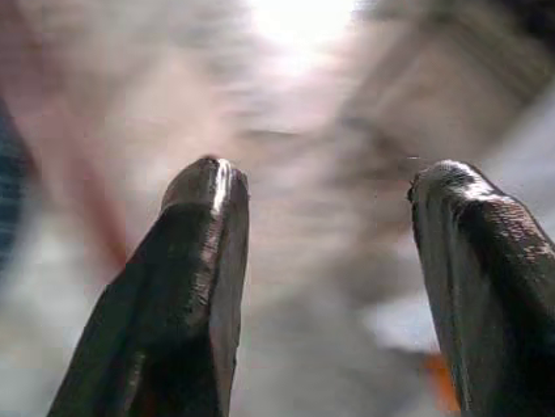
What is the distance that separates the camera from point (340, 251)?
3.336 feet

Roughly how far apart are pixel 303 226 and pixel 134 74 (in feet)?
1.392

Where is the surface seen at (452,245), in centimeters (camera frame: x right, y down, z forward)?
(2.6, 0.5, 7.9)

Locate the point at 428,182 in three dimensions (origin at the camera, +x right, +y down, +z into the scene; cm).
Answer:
(2.7, -0.5, 9.5)

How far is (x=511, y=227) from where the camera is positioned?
70 millimetres

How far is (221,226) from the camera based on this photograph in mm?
76

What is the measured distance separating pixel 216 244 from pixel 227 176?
22 mm

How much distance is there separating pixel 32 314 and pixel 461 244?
0.851 metres

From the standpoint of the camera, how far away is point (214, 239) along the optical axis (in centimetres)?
7.2

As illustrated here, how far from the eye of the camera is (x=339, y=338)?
0.937 m

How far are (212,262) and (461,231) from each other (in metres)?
0.036

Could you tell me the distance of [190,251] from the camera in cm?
6.9

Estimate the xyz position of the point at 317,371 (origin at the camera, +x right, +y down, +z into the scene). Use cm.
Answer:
(6.7, 26.8, 89.8)

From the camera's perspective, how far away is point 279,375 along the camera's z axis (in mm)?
871

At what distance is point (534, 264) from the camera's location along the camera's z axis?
0.210 feet

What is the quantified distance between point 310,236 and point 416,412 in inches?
14.03

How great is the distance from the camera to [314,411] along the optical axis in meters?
0.875
